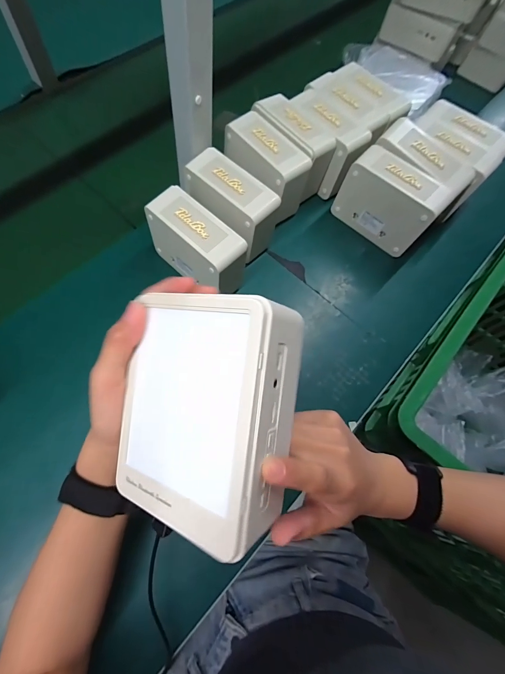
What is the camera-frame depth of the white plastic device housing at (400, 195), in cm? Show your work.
Opposite edges: (349, 169), (429, 226)
Physical size across the view ≈ 15.1 cm
Size in pixels = √((429 − 349)² + (226 − 169)²) = 98 px
Focal length ≈ 310 px
Depth = focal length × physical size ÷ size in pixels = 310 × 15.1 ÷ 98 = 47.8 cm
